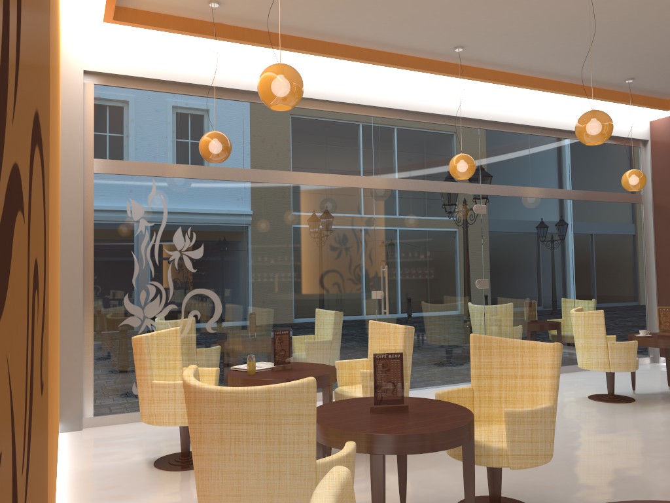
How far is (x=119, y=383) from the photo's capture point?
5.78 meters

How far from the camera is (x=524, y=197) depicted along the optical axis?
813 centimetres

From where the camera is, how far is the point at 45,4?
149 centimetres

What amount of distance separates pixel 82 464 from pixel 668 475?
14.1ft

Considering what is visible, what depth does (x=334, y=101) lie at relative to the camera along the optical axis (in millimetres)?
6864

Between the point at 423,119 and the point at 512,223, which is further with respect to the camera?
the point at 512,223

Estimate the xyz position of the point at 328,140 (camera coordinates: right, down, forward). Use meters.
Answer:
(-0.07, -1.32, 6.90)

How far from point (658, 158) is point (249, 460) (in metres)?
8.97

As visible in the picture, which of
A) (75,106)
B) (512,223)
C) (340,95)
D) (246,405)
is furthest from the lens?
(512,223)

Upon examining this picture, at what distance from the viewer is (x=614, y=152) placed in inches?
352

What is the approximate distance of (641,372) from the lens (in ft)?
27.0

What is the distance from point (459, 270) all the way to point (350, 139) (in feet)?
7.31

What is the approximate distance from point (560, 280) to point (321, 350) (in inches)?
151

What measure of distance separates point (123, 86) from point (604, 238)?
6994mm

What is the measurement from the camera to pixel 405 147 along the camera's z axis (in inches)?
289

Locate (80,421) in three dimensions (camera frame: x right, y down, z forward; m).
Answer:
(-2.43, 1.62, 5.54)

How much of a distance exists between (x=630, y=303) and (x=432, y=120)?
14.3 feet

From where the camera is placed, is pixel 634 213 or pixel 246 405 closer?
pixel 246 405

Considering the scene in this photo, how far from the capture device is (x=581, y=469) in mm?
4162

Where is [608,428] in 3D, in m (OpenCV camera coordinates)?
(2.49, 1.61, 5.29)

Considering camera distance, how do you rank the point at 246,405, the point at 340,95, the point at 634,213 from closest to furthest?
1. the point at 246,405
2. the point at 340,95
3. the point at 634,213

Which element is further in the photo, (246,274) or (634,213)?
(634,213)

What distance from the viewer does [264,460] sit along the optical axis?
2224 millimetres
